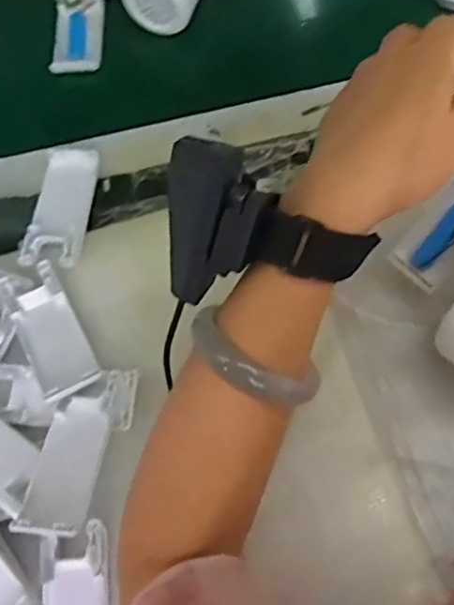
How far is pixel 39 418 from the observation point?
381mm

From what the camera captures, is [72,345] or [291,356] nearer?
[291,356]

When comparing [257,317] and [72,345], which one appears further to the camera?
[72,345]

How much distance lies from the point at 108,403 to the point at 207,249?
0.155 metres

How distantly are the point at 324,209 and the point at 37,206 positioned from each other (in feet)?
0.839

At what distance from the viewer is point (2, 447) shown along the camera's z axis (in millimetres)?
359

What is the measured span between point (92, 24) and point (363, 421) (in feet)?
1.356

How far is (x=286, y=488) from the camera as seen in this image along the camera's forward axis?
0.340 meters

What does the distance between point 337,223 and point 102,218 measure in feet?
0.779

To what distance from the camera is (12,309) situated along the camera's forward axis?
15.71 inches

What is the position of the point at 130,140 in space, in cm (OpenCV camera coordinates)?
(-7.6, -13.0, 47.2)

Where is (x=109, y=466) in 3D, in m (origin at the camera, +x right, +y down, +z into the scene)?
(-0.073, 0.103, 0.355)

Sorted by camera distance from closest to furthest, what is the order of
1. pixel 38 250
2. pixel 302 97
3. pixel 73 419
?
pixel 73 419 → pixel 38 250 → pixel 302 97

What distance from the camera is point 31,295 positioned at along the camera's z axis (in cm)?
40.6

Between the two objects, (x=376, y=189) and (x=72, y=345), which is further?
(x=72, y=345)

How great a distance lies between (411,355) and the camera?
378mm

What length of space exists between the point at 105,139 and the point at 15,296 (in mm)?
149

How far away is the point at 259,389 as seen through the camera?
267 millimetres

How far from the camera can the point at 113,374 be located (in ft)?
1.236

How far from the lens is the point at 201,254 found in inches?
10.19

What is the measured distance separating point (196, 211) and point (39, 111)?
397 mm

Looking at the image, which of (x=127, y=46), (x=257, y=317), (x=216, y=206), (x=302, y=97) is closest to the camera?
(x=216, y=206)

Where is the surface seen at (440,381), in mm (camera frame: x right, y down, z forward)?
(146, 54, 372)
